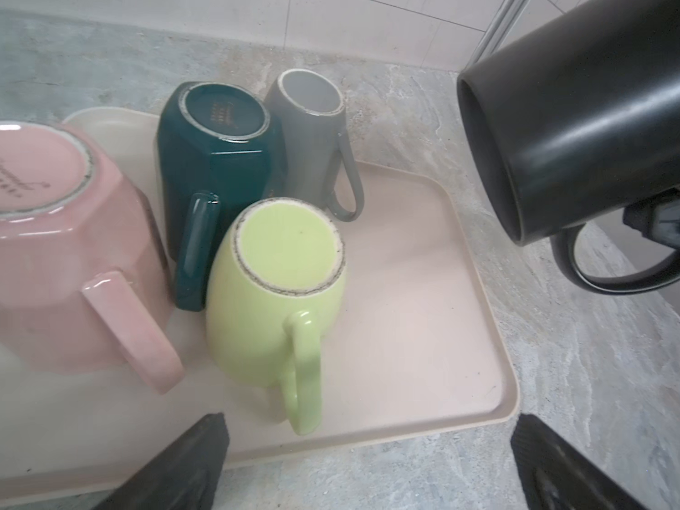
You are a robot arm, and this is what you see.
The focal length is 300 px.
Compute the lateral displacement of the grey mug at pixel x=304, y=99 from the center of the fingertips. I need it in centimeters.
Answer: 4.6 to the left
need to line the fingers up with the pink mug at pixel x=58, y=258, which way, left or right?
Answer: left
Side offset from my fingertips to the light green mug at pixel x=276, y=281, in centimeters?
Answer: 4.1 to the left
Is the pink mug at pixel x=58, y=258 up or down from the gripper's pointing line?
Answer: up
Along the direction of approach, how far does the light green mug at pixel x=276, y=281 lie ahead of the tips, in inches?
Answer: 2.4
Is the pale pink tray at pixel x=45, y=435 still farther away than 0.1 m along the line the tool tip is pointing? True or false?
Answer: false
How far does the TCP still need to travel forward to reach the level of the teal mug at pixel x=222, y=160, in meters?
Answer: 0.107
